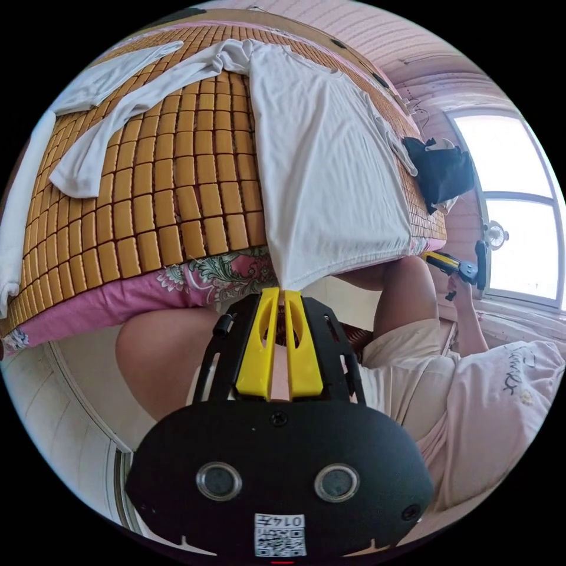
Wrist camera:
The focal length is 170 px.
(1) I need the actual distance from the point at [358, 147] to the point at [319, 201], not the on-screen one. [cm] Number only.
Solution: 21.6
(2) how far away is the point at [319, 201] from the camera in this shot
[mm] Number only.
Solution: 224
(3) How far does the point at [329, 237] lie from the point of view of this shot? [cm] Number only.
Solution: 23.9
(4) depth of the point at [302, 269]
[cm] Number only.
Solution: 23.5
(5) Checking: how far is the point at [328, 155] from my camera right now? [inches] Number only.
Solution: 8.9
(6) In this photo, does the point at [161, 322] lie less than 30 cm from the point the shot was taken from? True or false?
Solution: true
